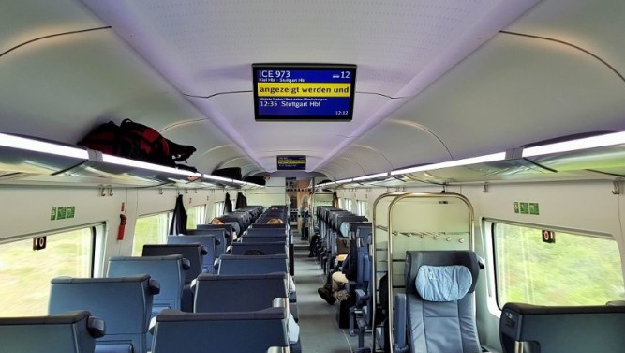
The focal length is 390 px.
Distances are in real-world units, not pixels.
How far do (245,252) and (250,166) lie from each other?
9276mm

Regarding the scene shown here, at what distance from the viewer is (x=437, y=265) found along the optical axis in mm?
4501

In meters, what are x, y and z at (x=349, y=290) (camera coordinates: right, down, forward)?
(0.81, 2.42, 8.10)

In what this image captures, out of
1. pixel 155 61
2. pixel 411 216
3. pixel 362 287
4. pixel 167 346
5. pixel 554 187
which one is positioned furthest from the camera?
pixel 362 287

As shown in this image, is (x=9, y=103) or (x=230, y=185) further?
(x=230, y=185)

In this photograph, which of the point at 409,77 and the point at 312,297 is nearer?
the point at 409,77

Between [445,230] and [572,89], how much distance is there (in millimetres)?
3078

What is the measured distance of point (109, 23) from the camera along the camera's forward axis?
2308mm

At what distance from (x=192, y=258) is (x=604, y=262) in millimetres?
5908

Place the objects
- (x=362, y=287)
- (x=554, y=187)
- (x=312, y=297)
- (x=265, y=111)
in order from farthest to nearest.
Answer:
(x=312, y=297)
(x=362, y=287)
(x=554, y=187)
(x=265, y=111)

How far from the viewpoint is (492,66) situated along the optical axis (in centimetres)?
273

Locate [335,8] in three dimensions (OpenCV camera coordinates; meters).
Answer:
(0.14, -0.93, 2.17)

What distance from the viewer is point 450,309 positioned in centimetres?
455

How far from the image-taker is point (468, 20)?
2188 mm

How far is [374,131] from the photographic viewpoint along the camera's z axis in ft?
20.1

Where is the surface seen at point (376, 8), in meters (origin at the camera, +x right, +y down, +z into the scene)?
(0.36, -0.93, 2.16)

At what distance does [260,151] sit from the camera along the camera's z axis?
9.96 meters

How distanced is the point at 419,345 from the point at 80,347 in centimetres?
344

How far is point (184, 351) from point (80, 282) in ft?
6.05

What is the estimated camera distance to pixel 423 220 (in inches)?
209

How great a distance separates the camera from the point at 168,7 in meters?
2.15

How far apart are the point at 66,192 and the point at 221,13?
415 cm

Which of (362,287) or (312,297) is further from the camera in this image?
(312,297)
